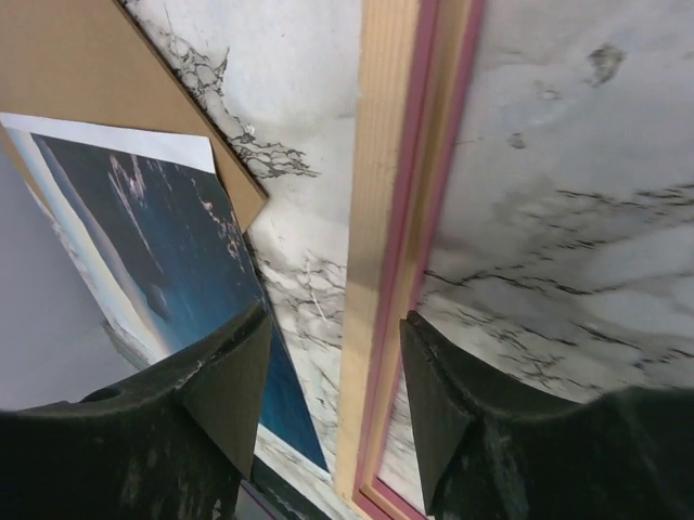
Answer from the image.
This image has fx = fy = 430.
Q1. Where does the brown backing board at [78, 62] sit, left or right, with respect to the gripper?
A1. left

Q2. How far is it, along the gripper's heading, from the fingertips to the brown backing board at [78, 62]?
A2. roughly 168 mm

